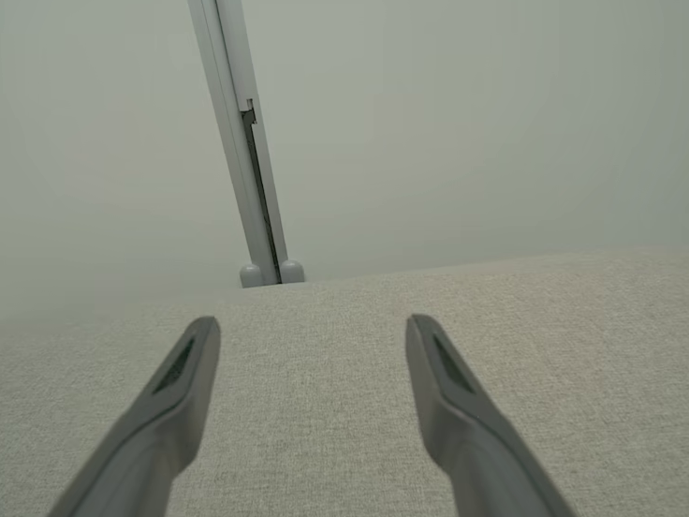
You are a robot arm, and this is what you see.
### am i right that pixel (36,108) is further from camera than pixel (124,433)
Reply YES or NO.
YES

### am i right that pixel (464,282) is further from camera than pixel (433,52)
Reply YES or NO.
NO

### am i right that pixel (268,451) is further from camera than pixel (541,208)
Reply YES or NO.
NO

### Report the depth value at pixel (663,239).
About 0.80 metres

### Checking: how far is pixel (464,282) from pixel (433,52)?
About 0.40 metres

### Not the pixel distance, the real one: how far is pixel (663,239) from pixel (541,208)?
About 0.22 metres

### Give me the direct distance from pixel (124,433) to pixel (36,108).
About 0.80 metres

